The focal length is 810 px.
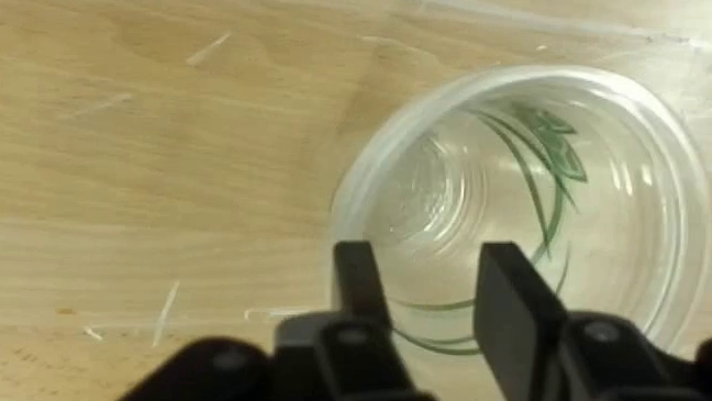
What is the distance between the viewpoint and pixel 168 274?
30.0cm

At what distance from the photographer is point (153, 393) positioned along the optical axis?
0.106 meters

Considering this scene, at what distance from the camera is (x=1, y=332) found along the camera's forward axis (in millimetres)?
293

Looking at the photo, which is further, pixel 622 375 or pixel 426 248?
pixel 426 248

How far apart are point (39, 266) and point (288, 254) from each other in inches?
3.66

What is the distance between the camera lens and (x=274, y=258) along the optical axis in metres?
0.306

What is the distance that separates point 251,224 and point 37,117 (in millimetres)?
85

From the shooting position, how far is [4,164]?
0.931 feet

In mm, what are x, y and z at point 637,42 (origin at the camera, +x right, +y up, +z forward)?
(105, 58, 316)

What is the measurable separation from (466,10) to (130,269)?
0.156m

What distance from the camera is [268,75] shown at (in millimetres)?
295

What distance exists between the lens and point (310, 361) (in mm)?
123

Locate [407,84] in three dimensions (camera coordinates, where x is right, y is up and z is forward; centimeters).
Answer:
(1.8, 4.2, 30.4)

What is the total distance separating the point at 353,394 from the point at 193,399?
0.84 inches

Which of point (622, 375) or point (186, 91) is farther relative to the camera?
point (186, 91)

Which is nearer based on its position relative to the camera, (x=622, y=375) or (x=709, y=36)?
(x=622, y=375)

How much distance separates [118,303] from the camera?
29.8 cm

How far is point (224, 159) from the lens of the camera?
297 mm

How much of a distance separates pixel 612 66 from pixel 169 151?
16.9cm

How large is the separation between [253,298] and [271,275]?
0.012 metres

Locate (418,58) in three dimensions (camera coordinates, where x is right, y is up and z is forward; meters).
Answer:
(0.022, 0.051, 0.303)
